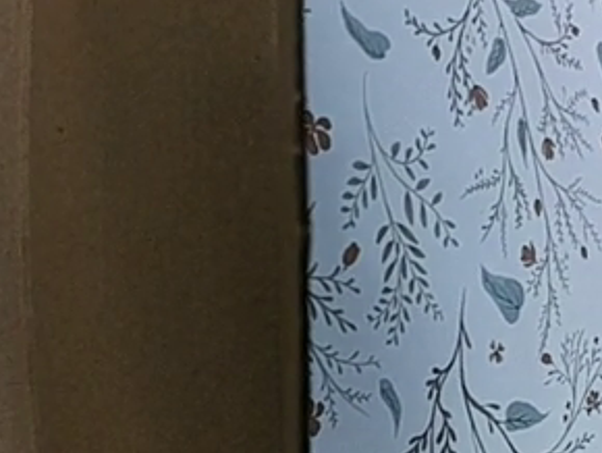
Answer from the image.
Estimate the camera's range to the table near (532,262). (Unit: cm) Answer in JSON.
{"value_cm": 32.6}
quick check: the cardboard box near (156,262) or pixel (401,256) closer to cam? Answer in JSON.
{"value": "cardboard box near (156,262)"}
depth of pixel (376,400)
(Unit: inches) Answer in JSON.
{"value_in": 10.7}
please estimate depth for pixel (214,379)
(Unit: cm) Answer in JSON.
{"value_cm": 11.5}
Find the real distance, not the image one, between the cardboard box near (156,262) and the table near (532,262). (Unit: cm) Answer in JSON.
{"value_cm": 23.9}
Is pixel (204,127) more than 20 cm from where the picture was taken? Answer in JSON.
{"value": false}
